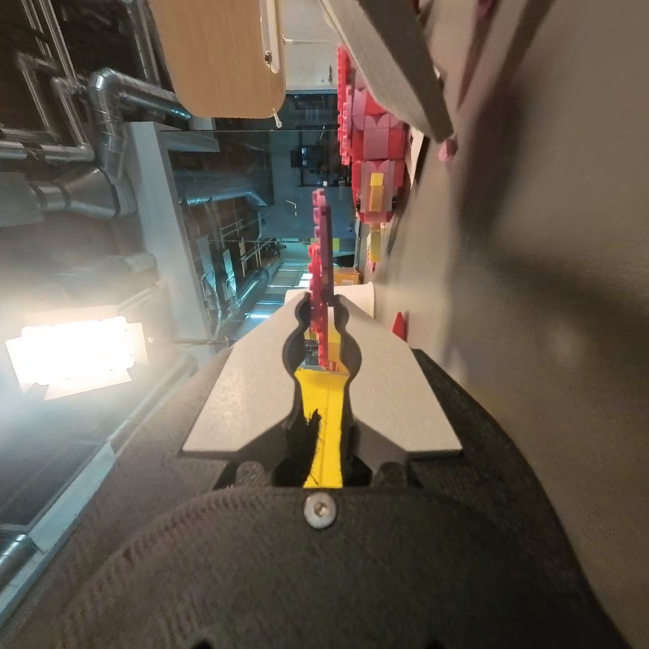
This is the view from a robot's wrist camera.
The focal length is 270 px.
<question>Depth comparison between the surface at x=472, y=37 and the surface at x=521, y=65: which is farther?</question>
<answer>the surface at x=472, y=37</answer>
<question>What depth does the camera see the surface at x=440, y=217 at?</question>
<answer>approx. 12.1 cm</answer>
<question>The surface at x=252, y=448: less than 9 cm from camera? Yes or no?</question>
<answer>yes</answer>
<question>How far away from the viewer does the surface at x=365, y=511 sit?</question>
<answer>approx. 5.0 cm</answer>
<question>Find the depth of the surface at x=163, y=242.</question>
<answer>approx. 298.6 cm</answer>
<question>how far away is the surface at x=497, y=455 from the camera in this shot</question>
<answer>approx. 6.3 cm</answer>
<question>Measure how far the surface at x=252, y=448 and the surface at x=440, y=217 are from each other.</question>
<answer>approx. 11.8 cm</answer>
